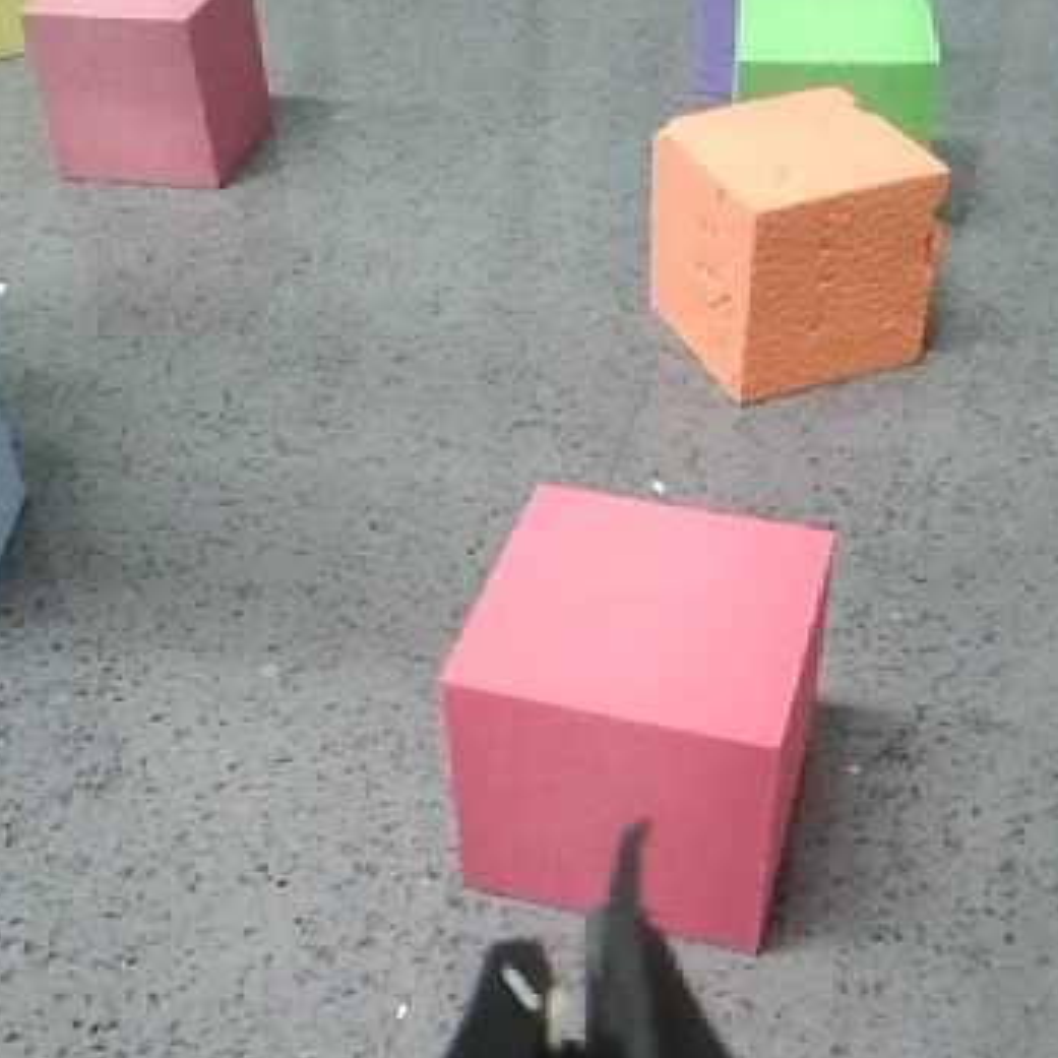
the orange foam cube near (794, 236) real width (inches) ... 3
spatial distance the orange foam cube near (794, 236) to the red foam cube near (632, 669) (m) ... 0.18
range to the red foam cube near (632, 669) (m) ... 0.27
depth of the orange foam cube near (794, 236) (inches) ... 16
